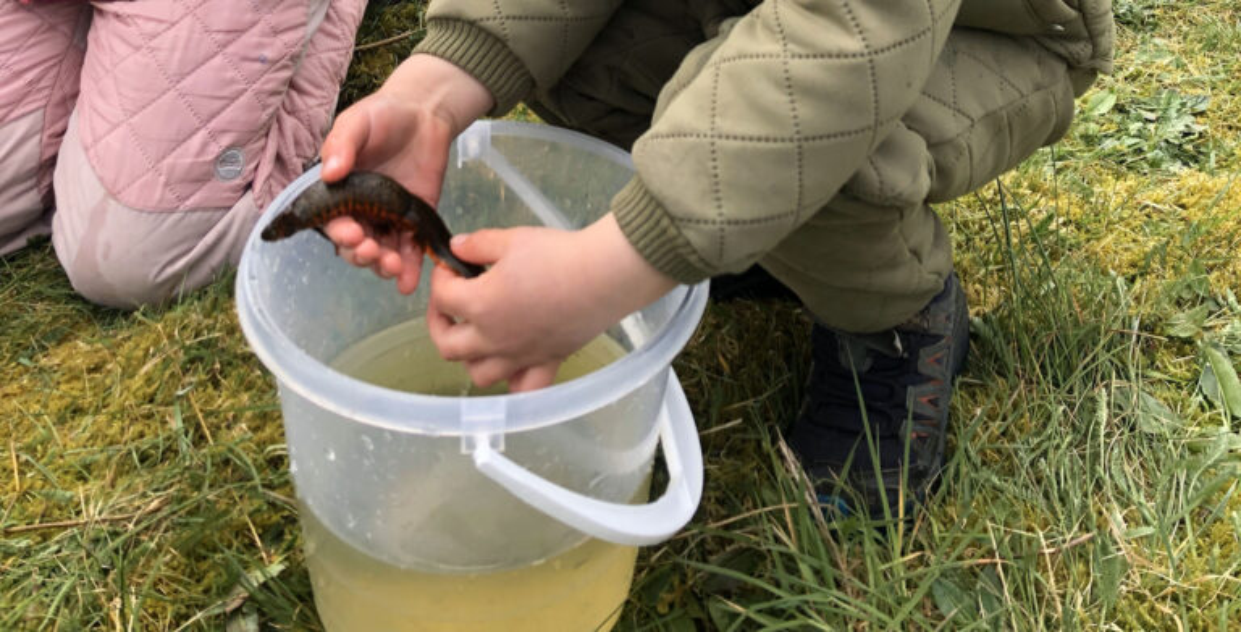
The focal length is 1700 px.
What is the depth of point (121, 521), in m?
1.26
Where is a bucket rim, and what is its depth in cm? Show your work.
Location: (453, 406)
Edge pixels: (249, 345), (682, 348)
Apparent size = sqrt((682 - 249)^2 + (348 - 345)^2) = 433 px
Real size ≈ 26.0 cm
Distance from the camera = focal length * real size / apparent size = 1700 * 26.0 / 433 = 102.1 cm
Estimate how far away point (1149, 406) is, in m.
1.35
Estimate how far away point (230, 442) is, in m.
1.32
